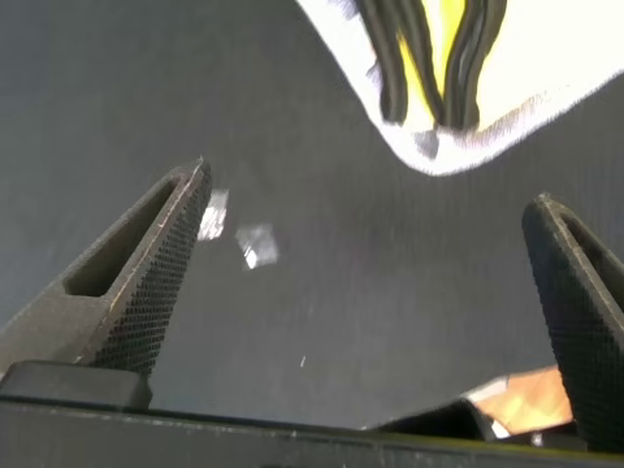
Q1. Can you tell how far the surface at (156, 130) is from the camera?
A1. 0.246 metres

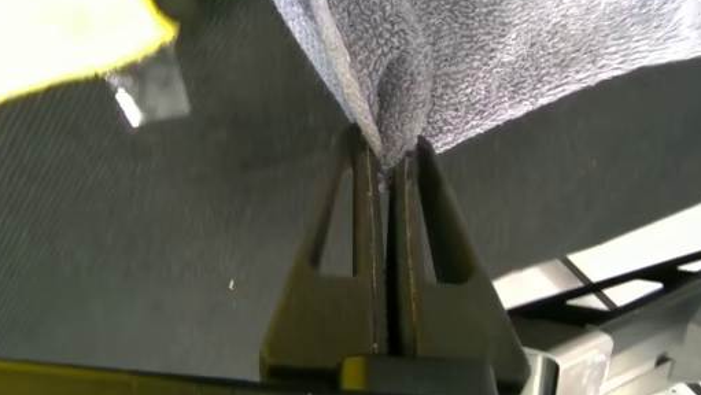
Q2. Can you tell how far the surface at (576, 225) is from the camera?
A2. 0.261 metres

